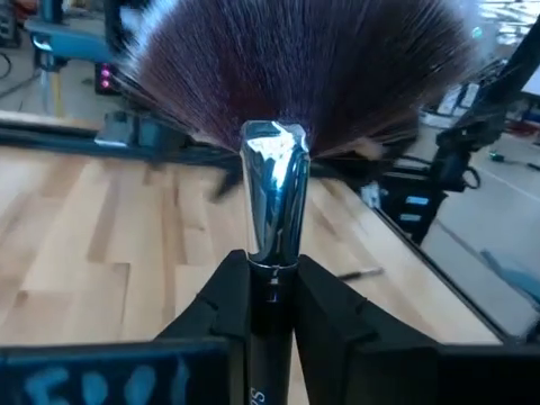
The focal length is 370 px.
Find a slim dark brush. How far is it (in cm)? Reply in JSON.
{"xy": [332, 66], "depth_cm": 8.5}
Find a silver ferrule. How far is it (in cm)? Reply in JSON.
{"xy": [275, 147], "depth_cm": 8.4}
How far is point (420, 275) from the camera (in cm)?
43.4
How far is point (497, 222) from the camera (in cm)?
268.2
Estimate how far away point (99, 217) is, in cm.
42.1
